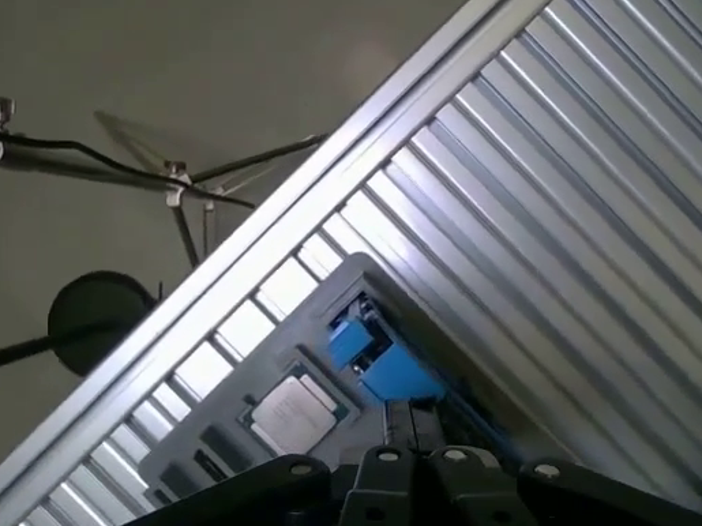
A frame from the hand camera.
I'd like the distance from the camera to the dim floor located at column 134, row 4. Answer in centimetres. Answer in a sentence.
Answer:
In this image, the depth of the dim floor located at column 134, row 4 is roughly 118.6 cm.
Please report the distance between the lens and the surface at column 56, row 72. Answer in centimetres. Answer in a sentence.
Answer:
The surface at column 56, row 72 sits 119.1 cm from the camera.
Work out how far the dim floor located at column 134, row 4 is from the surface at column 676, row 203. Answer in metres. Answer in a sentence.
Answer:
The actual distance between the dim floor located at column 134, row 4 and the surface at column 676, row 203 is close to 1.213 m.
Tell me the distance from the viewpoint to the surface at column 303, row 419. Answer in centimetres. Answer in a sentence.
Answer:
The surface at column 303, row 419 sits 33.6 cm from the camera.
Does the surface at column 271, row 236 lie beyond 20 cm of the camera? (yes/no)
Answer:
yes
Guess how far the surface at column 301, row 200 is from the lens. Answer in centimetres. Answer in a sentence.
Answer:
From the lens, the surface at column 301, row 200 is about 35.2 cm away.
